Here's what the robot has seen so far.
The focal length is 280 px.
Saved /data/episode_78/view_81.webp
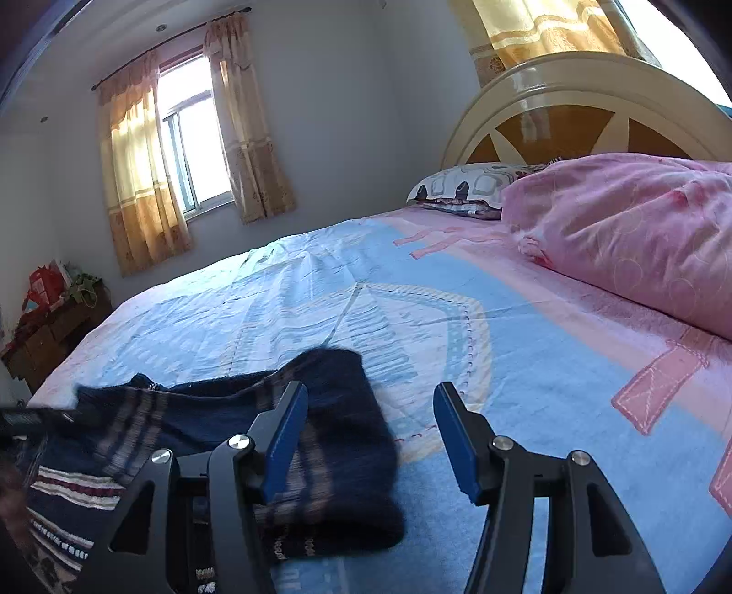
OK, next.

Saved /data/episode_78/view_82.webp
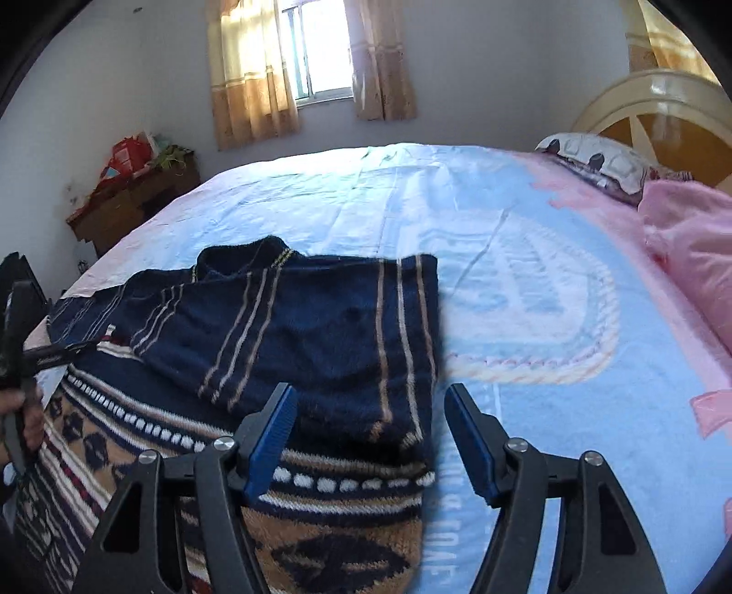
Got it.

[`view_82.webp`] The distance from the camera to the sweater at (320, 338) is 0.217 m.
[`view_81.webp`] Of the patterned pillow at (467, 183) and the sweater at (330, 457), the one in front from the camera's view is the sweater.
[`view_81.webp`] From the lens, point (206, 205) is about 1.770 m away.
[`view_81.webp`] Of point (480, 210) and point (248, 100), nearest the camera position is point (480, 210).
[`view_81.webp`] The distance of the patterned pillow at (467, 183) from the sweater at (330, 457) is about 0.840 m.
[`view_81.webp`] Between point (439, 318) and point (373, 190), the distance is 1.881 m.
